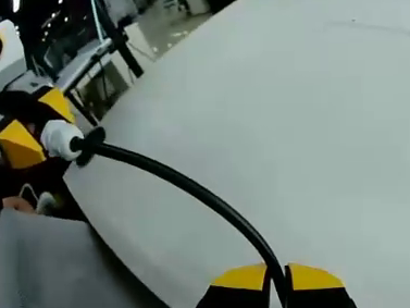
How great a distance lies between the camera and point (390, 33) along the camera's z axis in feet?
0.95

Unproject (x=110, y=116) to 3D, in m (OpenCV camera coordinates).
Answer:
(-0.247, -0.090, 0.551)

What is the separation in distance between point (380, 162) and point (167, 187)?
25.5cm

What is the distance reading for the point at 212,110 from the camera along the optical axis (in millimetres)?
358

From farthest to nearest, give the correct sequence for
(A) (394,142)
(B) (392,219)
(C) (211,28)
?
1. (C) (211,28)
2. (A) (394,142)
3. (B) (392,219)

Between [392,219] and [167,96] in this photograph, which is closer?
[392,219]

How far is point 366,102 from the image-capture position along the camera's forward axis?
9.06 inches

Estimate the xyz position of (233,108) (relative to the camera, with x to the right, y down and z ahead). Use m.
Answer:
(0.041, -0.068, 0.339)

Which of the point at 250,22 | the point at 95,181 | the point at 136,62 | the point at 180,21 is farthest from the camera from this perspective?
the point at 180,21

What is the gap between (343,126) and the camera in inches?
8.97

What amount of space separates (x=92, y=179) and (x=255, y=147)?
32.8 cm

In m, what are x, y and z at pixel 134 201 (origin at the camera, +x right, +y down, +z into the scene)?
(-0.105, 0.067, 0.319)

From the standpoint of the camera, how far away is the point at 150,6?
184.81 inches

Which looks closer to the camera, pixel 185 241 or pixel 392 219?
pixel 392 219

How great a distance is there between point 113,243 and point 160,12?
5398 mm

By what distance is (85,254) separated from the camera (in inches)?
11.30

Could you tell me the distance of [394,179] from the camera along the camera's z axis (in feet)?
0.54

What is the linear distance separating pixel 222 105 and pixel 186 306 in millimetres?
283

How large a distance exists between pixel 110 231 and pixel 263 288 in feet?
0.96

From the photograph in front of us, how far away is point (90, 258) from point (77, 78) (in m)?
0.43

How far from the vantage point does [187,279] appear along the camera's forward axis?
21.2 cm

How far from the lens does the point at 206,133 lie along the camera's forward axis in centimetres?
33.1
